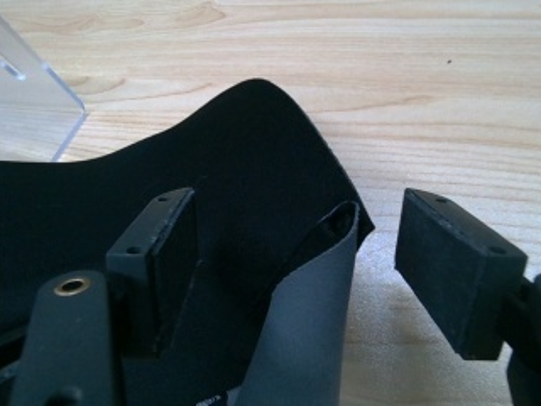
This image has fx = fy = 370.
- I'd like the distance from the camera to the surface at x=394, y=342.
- The depth is 4.7 in.
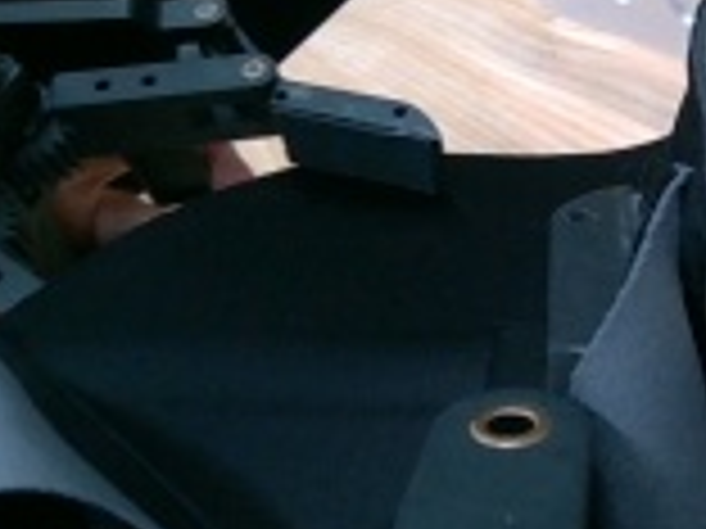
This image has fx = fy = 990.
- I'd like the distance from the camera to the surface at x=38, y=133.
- The depth is 8.6 in.
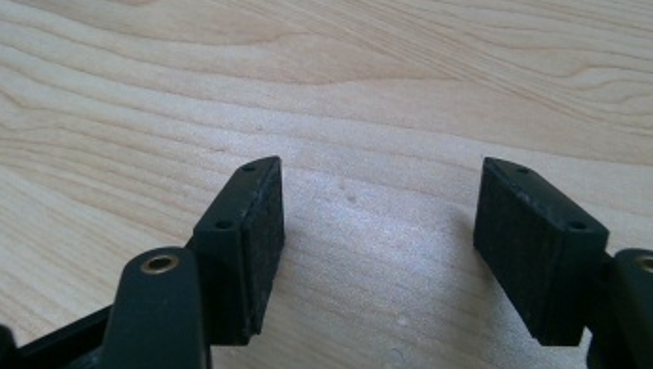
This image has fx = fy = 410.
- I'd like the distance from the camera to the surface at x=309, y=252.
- The depth is 4.5 in.
